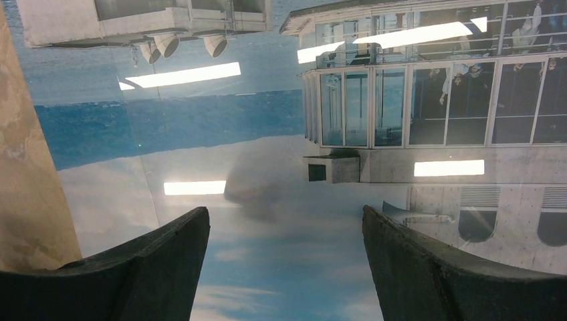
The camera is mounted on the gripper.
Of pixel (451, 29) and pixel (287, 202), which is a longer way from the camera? Pixel (287, 202)
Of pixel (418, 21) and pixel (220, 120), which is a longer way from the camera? Pixel (220, 120)
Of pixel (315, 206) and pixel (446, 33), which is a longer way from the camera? Pixel (315, 206)
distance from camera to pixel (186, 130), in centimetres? 16.1cm
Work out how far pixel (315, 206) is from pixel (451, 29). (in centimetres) 10.3cm
